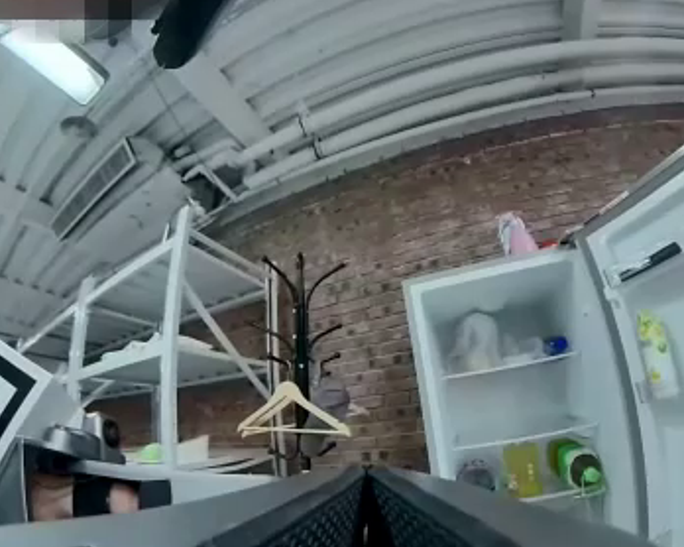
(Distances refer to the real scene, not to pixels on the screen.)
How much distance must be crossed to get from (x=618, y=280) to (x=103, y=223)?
2814 mm

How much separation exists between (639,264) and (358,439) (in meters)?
1.195

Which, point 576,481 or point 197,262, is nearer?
point 576,481

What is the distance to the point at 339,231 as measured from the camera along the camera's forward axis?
1.668 metres

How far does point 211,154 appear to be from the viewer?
176.6 centimetres

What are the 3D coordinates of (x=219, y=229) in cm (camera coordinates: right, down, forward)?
(-90.9, -33.8, 215.8)

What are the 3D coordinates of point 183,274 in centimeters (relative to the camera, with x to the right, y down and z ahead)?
(-60.3, -0.6, 108.0)

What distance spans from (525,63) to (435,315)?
129.3 centimetres

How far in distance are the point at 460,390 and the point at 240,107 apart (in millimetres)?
1884

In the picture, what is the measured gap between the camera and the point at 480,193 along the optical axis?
4.607 feet

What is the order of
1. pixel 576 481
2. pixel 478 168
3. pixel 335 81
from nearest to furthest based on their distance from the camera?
pixel 576 481 → pixel 478 168 → pixel 335 81

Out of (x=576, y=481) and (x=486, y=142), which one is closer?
(x=576, y=481)

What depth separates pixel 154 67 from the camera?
4.628 ft

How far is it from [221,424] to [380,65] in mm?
2251

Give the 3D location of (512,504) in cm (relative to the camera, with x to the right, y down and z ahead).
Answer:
(5.2, 7.0, 6.6)

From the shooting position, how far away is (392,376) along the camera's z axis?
1227 mm

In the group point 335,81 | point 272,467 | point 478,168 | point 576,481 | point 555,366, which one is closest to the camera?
point 576,481

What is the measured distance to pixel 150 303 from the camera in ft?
5.156

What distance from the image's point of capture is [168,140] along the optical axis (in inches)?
74.14

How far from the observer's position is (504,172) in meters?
1.400

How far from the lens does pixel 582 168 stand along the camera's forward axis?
48.43 inches

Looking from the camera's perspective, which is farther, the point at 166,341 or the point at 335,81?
the point at 335,81

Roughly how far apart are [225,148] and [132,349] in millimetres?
1253
